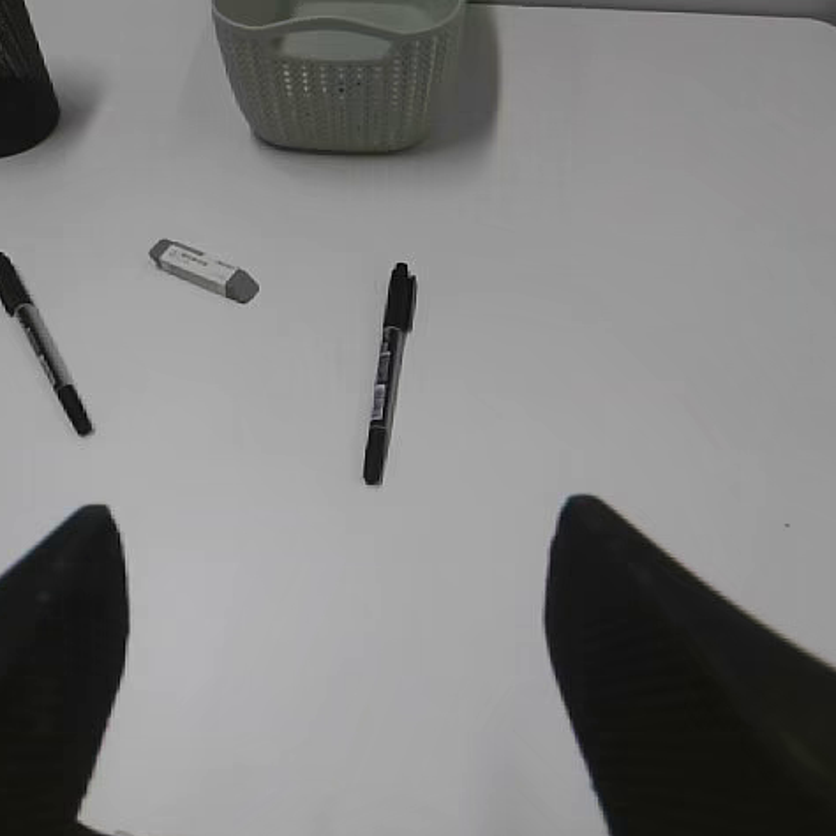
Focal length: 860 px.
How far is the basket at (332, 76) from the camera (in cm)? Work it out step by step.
True size ≈ 12.9 cm
Opposite edges: (230, 75), (450, 75)
Size in pixels = 450 - 230 = 220 px
Depth = focal length · true size / size in pixels = 860 · 12.9 / 220 = 50.4 cm
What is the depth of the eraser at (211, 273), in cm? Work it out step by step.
True size ≈ 6.5 cm
Opposite edges: (153, 248), (257, 293)
Size in pixels = √((257 - 153)² + (293 - 248)²) = 113 px
Depth = focal length · true size / size in pixels = 860 · 6.5 / 113 = 49.5 cm
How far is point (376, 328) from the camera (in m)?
0.459
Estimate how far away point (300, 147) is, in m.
0.541
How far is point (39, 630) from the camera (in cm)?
9.0
